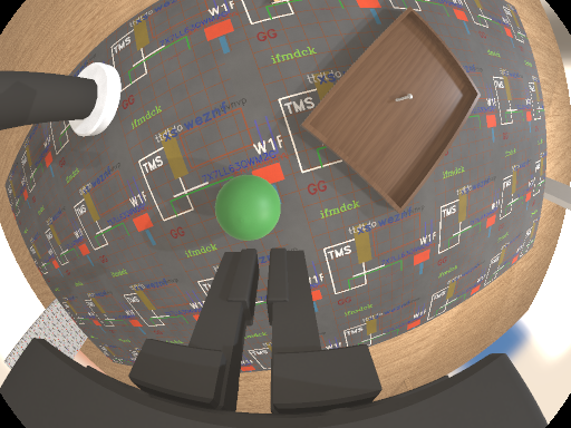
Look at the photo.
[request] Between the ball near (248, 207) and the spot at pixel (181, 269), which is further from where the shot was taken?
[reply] the spot at pixel (181, 269)
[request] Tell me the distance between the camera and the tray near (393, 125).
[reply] around 17.9 cm
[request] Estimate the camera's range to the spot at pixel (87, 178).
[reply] around 18.6 cm
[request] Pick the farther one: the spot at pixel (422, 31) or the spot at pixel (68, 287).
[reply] the spot at pixel (68, 287)
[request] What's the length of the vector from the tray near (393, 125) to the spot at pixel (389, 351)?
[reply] around 222.6 cm
